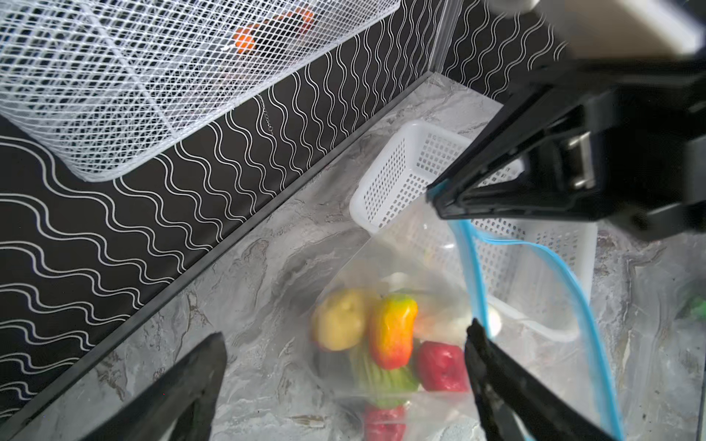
Question: From the fingertips, how far forward (along the gripper axis) is the white perforated basket at 118,74 (millimetres)? Leave out the unit.
Answer: 113

Question: Is the target, the white perforated basket at 118,74, left or right of where the fingers are?
Answer: left

Question: Tell me the up/down offset of the white perforated basket at 118,74 relative to the end effector's line of sight in the wrist image. Answer in millimetres.
Answer: up: 87

